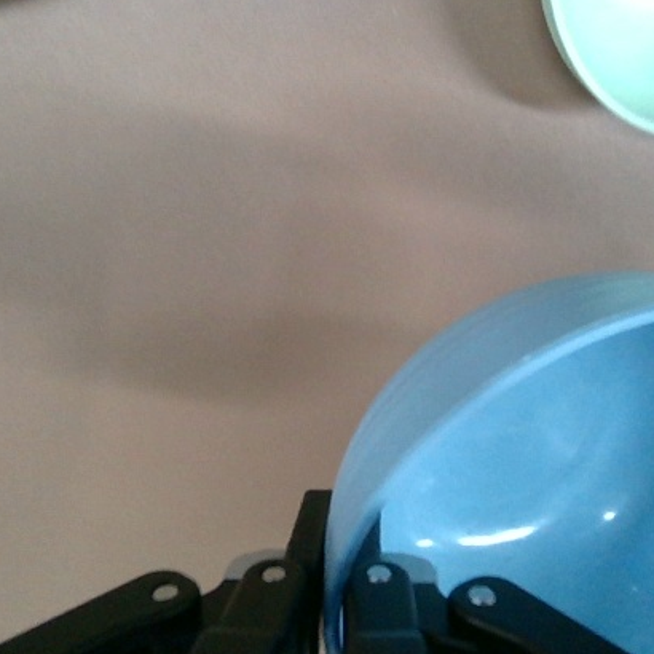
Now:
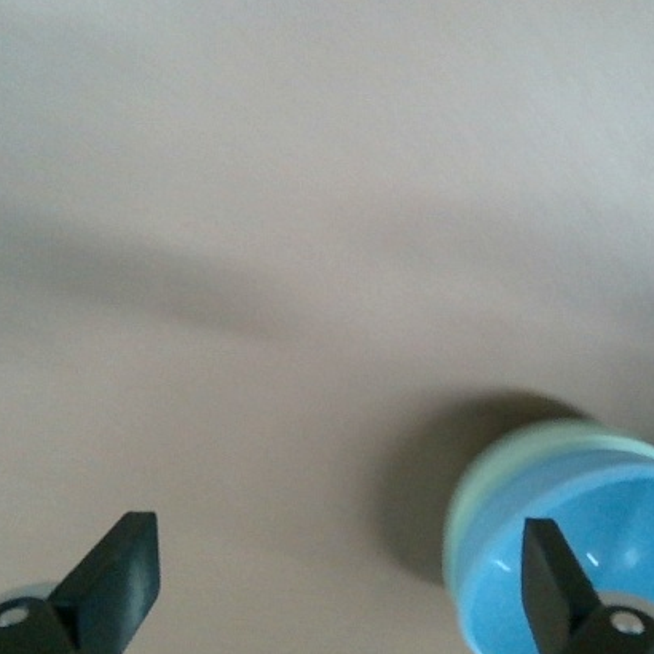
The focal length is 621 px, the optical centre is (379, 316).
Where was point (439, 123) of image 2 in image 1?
out of view
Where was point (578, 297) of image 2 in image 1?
out of view
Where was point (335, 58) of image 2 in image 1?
out of view
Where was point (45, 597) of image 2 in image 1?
on the gripper
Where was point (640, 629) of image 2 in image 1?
on the gripper
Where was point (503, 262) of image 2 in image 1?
out of view
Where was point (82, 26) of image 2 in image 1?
[649, 217]
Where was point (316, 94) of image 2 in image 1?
out of view
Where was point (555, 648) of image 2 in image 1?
on the gripper
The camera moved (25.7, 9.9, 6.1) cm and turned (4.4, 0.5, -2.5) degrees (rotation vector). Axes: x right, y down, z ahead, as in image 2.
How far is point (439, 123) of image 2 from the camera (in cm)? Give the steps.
Same point in image 1: out of view, so can't triangulate
Estimated depth ≈ 28.1 cm
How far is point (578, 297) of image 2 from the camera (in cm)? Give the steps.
Same point in image 1: out of view, so can't triangulate
Estimated depth ≈ 31.7 cm
